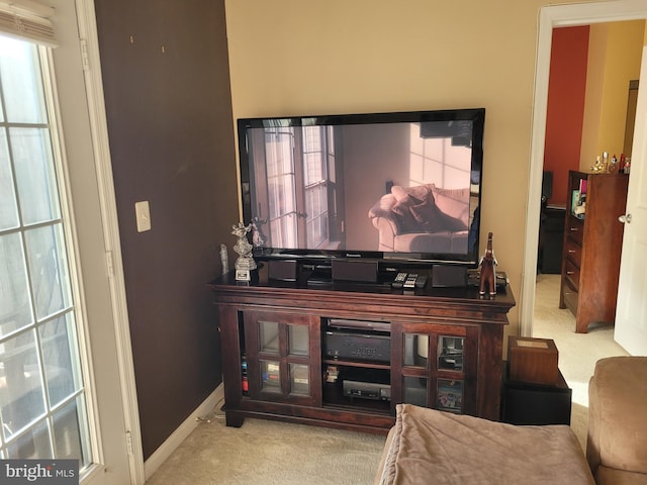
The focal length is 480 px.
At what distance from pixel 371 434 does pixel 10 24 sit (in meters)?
2.25

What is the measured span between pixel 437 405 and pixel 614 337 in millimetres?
1950

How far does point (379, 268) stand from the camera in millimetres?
2539

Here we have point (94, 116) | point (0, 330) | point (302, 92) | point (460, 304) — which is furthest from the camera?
point (302, 92)

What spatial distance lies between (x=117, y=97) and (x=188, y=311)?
1092mm

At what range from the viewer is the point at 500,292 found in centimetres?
219

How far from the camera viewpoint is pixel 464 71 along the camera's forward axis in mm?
2467

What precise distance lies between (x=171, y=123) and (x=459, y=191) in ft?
4.63

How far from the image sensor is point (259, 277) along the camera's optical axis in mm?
2521

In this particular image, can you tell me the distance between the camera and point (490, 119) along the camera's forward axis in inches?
97.7

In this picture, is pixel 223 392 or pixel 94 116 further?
pixel 223 392

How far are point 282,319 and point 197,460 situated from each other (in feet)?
2.54

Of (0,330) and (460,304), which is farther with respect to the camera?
(460,304)

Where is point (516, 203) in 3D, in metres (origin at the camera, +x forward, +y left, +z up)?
(2.52, -1.01, 0.21)

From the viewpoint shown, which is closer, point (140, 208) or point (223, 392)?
point (140, 208)

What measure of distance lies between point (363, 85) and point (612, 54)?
3171mm

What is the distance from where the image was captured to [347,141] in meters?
2.42

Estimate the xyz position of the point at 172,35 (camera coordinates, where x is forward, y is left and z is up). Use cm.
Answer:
(225, 71, 97)

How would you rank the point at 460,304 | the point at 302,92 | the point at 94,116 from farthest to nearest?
1. the point at 302,92
2. the point at 460,304
3. the point at 94,116

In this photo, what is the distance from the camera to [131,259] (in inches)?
79.9

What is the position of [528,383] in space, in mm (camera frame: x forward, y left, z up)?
(2252, -963, -663)

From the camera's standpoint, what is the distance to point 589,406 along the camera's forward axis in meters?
1.48

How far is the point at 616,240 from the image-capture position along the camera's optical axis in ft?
11.3
